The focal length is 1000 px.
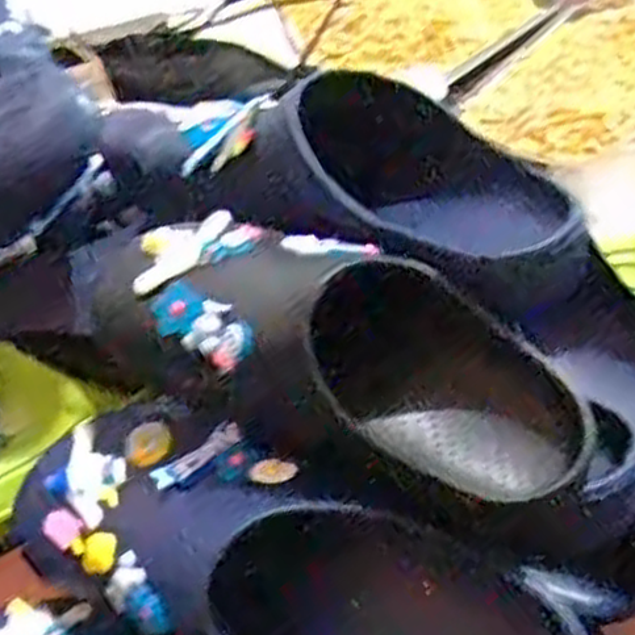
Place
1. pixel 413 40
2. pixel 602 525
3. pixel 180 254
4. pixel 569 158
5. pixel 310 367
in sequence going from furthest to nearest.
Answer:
pixel 413 40 → pixel 569 158 → pixel 602 525 → pixel 180 254 → pixel 310 367

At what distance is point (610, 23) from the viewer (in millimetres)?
1370

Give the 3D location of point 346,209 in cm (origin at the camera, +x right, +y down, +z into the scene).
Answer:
(1.5, -5.5, 51.6)

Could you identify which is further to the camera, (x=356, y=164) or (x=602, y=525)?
(x=602, y=525)

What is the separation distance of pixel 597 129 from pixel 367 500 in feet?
2.520

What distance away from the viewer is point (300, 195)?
1.757 feet

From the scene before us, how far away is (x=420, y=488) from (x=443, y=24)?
0.995 metres

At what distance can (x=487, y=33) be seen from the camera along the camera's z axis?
1.412 m

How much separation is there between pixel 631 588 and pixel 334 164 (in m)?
0.310

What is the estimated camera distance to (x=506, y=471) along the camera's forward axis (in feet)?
1.533

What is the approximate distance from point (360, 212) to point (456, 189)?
5.1 centimetres

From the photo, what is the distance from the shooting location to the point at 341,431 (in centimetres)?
46.6

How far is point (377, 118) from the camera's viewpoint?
52.8 cm

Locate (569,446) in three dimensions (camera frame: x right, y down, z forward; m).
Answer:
(0.121, 0.062, 0.475)

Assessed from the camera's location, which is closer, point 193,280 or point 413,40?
point 193,280

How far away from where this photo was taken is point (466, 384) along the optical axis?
47.9 cm

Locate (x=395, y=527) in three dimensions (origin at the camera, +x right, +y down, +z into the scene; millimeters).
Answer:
(36, 99, 468)

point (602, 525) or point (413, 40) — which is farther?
point (413, 40)

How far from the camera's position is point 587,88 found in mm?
1187

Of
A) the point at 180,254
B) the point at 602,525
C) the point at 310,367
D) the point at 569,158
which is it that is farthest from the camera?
the point at 569,158

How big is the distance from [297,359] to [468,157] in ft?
0.477

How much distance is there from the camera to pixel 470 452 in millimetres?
471

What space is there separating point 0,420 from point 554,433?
1.186 ft
